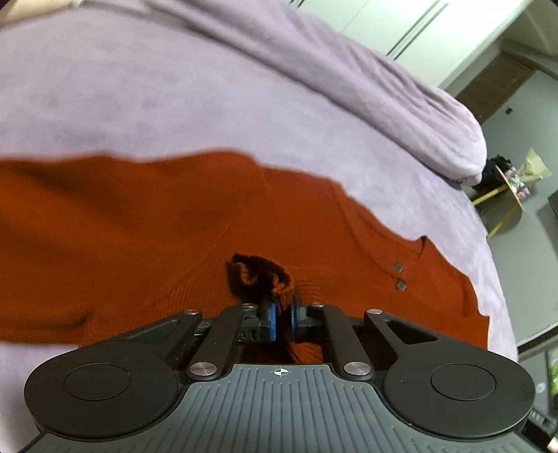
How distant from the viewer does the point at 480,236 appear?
597 mm

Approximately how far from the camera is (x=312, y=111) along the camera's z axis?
423 mm

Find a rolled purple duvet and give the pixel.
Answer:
[400,104]

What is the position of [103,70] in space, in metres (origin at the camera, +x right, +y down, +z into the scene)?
(-0.223, -0.202, 0.221)

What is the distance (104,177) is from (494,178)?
8.196ft

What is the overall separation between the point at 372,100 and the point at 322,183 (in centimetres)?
37.3

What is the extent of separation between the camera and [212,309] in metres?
0.150

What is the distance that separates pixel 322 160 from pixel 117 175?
25.9 centimetres

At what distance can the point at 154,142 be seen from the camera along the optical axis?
20.9cm

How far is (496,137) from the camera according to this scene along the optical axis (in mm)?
1997

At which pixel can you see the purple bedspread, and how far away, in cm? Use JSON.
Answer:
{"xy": [146, 104], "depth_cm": 23.0}

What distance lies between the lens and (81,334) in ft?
0.315

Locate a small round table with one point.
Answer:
(508, 186)

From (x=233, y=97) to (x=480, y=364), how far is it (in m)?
0.370

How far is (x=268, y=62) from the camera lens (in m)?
0.448

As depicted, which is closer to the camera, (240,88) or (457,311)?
(457,311)

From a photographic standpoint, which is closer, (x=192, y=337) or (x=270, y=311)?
(x=192, y=337)

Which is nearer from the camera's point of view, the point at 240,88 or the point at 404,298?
the point at 404,298

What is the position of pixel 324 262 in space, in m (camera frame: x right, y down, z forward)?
(0.037, 0.027, 0.222)

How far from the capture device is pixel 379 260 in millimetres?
264
